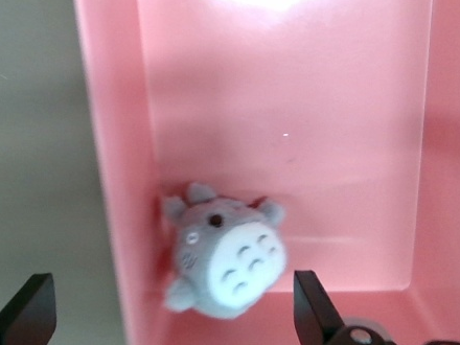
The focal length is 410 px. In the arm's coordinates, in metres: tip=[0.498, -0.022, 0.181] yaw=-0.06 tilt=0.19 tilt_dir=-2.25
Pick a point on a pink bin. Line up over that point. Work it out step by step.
Pink bin: pixel (99, 140)
Where the gripper would land: (210, 143)
Error right in the image ≈ -0.059 m
Error up in the image ≈ 0.031 m
Image right, in the arm's axes = (cos(yaw), sin(yaw)) = (cos(-0.06), sin(-0.06)) = (0.998, -0.060)
Image up, in the arm's axes = (-sin(yaw), cos(yaw)) = (0.060, 0.998)
Move = error right × image right + error up × image up = -0.059 × (0.998, -0.060) + 0.031 × (0.060, 0.998) = (-0.057, 0.034) m
Goal = tip + move = (0.498, -0.022) + (-0.057, 0.034) = (0.441, 0.012) m
Length of the move = √((-0.057)² + 0.034²) = 0.066 m
Lined up before the move (within 0.02 m)? 0.066 ≥ 0.02, so no
